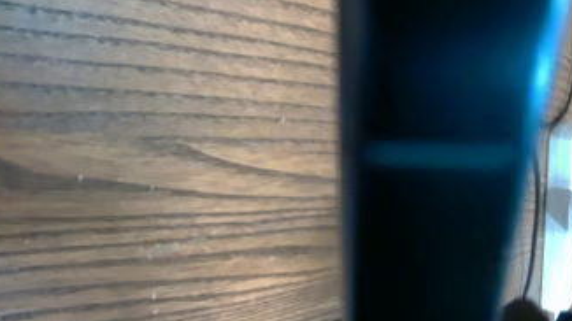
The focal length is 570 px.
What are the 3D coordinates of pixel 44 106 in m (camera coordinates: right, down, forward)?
(-0.061, -0.014, 0.156)

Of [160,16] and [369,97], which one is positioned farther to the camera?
[160,16]

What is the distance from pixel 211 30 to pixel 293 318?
12.9 centimetres

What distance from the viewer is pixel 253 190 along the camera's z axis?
22.0 centimetres

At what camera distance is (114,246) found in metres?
0.179

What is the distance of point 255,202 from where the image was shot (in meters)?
0.222

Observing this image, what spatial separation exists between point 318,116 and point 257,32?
0.051 metres

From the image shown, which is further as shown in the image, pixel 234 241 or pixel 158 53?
pixel 234 241

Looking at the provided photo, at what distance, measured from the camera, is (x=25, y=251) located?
0.522ft

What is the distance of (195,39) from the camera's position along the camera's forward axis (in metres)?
0.189

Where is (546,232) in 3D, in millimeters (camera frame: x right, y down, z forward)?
(265, 74, 549)

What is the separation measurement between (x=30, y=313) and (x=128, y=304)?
3.0 centimetres

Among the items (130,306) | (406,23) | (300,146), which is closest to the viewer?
(406,23)

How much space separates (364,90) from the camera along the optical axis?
0.040 metres

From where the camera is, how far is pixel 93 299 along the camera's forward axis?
0.578ft

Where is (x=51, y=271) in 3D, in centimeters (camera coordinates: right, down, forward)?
(-6.2, 3.0, 16.5)

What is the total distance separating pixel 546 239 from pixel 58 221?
511mm

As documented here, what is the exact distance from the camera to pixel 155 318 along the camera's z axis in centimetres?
19.4

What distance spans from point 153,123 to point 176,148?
0.48 inches

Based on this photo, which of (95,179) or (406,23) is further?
(95,179)

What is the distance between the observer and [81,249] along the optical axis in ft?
0.560

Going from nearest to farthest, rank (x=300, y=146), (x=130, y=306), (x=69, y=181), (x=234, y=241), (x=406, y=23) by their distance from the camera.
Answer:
(x=406, y=23) → (x=69, y=181) → (x=130, y=306) → (x=234, y=241) → (x=300, y=146)

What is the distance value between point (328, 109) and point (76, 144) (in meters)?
0.114
